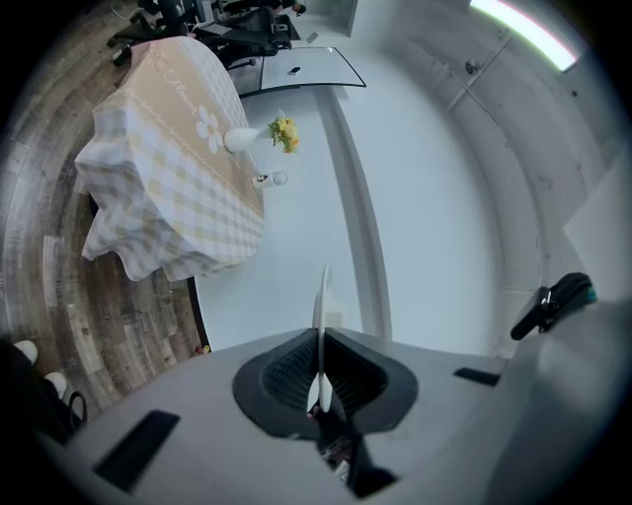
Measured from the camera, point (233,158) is 56.8 cm away.
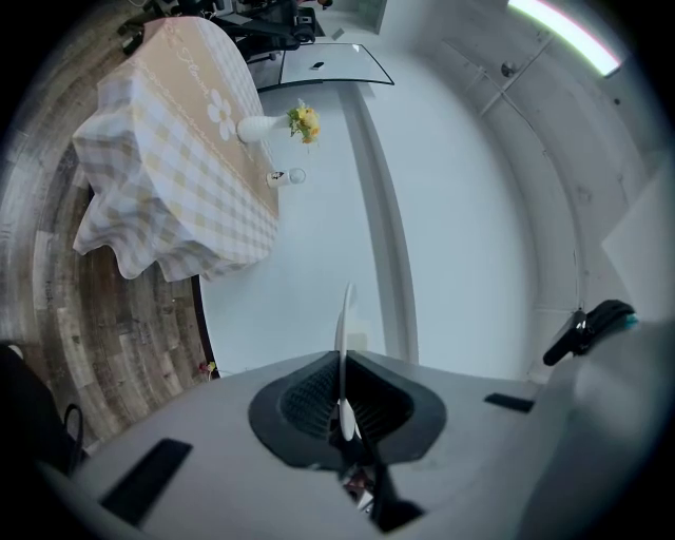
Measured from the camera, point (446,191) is 91.6 cm away.
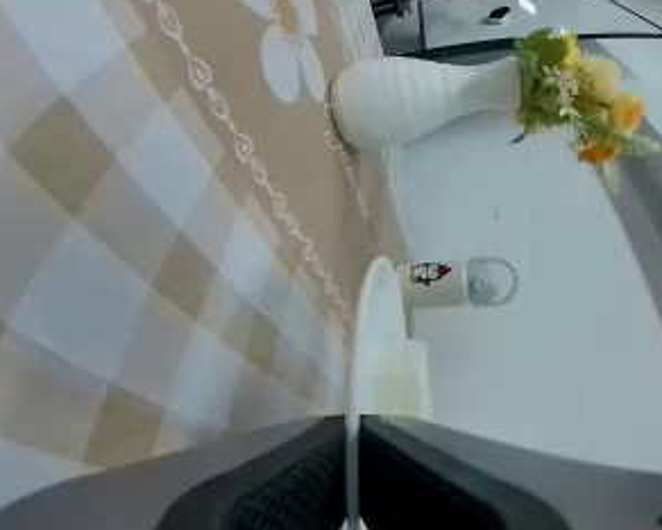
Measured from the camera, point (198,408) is 15.1 cm away.
